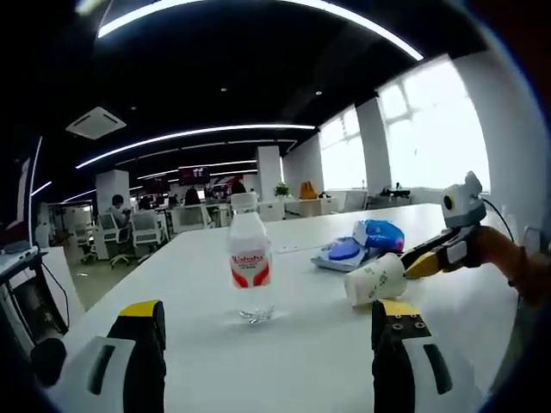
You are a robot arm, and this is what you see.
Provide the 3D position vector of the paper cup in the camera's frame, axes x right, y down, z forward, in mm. (152, 86, 216)
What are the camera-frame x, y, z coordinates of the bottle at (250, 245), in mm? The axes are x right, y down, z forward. (-26, 30, 209)
